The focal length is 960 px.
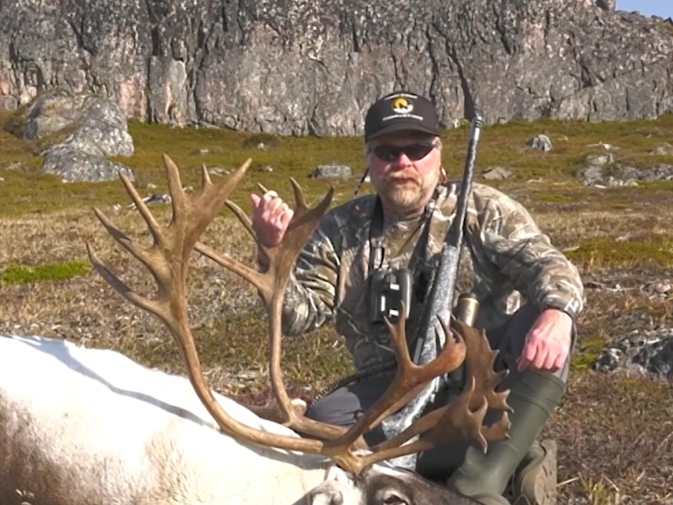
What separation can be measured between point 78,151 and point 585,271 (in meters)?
48.3

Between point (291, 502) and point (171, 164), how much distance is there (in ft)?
4.54

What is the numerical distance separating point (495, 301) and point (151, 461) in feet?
8.06

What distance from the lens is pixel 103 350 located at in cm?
446

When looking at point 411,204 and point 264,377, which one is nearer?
point 411,204

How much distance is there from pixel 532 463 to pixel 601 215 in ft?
65.9

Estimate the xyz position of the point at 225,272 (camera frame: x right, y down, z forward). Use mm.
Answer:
(-1513, 266, 13122)

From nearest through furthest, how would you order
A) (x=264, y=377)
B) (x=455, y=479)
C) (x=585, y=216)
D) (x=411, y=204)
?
1. (x=455, y=479)
2. (x=411, y=204)
3. (x=264, y=377)
4. (x=585, y=216)

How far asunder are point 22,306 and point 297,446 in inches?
298

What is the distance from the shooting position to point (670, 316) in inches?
370

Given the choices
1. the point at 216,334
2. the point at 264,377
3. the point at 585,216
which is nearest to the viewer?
the point at 264,377

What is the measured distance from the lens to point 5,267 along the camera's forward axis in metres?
13.8

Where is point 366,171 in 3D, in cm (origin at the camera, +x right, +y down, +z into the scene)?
(17, -46, 548)

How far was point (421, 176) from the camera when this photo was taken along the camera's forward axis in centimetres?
529

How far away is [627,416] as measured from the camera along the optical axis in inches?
244

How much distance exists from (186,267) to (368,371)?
1.74 m

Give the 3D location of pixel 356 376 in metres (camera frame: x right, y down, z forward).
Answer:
(0.11, 0.70, 5.48)

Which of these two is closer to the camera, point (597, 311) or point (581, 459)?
point (581, 459)

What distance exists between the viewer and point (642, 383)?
6.89 metres

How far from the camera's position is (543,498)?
186 inches

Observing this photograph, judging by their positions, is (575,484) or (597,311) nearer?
(575,484)

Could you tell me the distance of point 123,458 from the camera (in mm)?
3684

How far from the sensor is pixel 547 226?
19601mm
